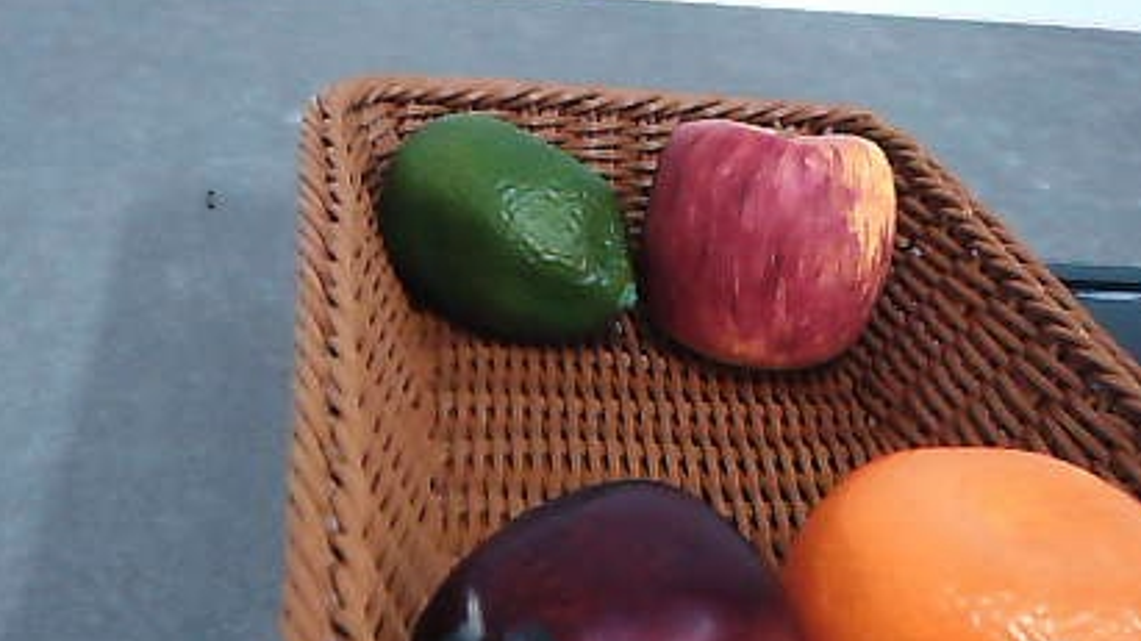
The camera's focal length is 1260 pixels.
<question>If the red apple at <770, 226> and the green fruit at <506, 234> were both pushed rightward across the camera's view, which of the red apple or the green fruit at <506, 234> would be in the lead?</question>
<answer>the red apple</answer>
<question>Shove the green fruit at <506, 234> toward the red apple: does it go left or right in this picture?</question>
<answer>right</answer>
